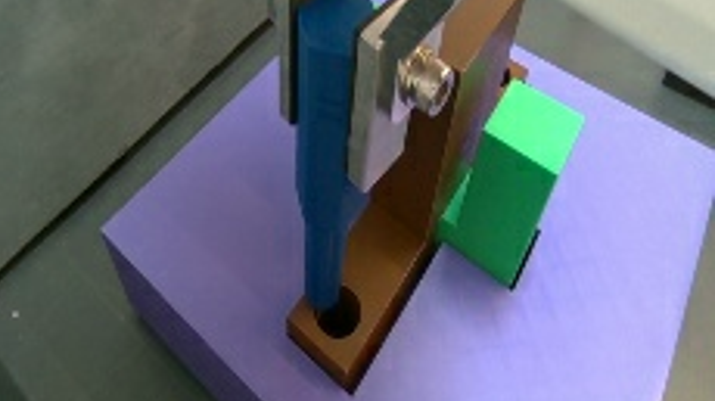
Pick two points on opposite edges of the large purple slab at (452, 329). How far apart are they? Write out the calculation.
Actual span ≈ 24.3 cm
Endpoints: (109, 242), (663, 383)
Span in the image = sqrt((663 - 109)^2 + (383 - 242)^2) = 572 px
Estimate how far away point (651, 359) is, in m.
0.20
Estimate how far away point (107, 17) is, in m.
0.32
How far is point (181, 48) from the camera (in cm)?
35.4
